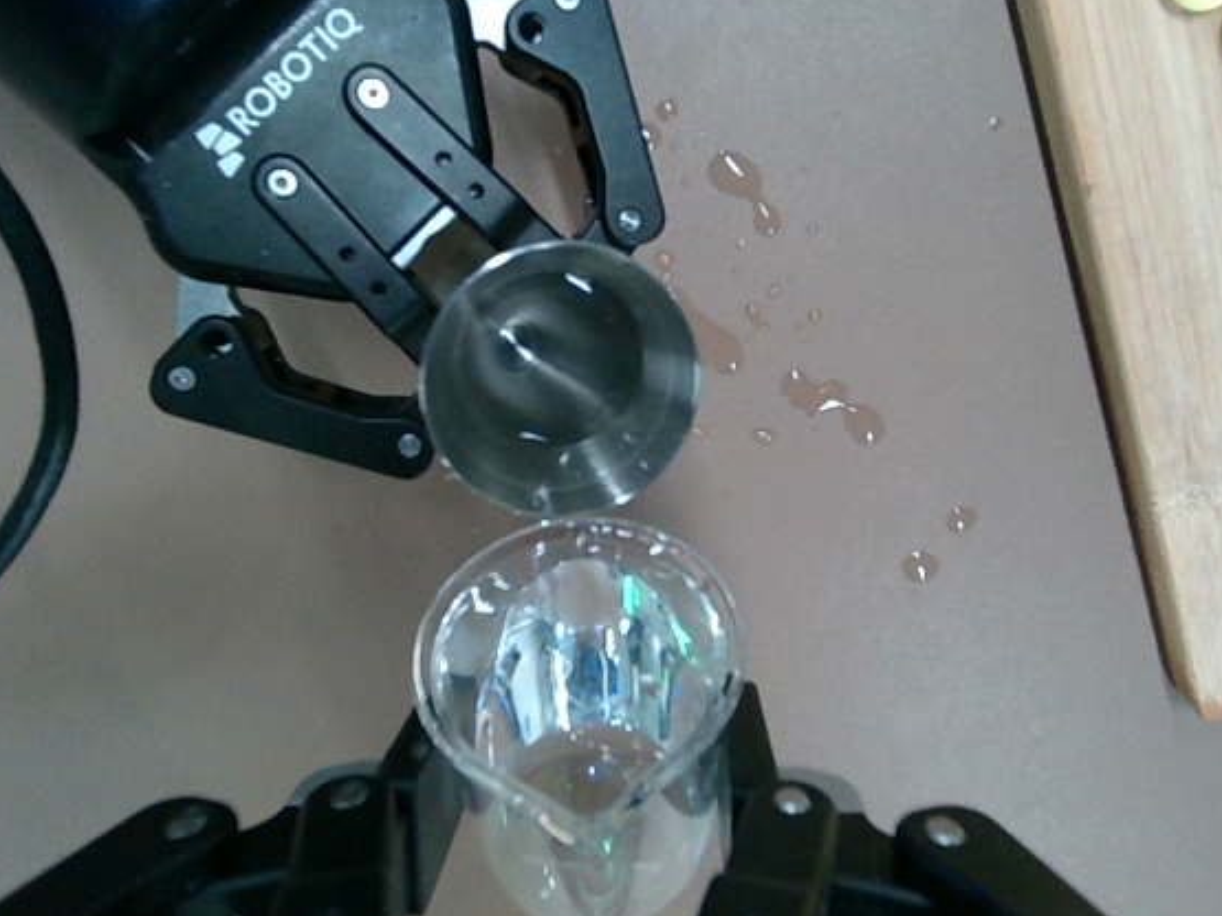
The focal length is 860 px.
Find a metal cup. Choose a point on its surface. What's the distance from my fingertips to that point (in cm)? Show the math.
Where the fingertips would meet: at (597, 727), depth ~ 16.4 cm
Metal cup: at (560, 397), depth ~ 14.0 cm
Ahead = object depth - fingertip depth = 14.0 - 16.4 = -2.4 cm
Right of the fingertips ~ -0.4 cm
Down from the fingertips ~ -6.3 cm
Distance = sqrt(ahead**2 + right**2 + down**2) = sqrt((-2.4)**2 + (-0.4)**2 + (-6.3)**2) = 6.8 cm
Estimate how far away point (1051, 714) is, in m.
0.32
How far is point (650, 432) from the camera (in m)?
0.14
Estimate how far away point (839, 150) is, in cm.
25.9
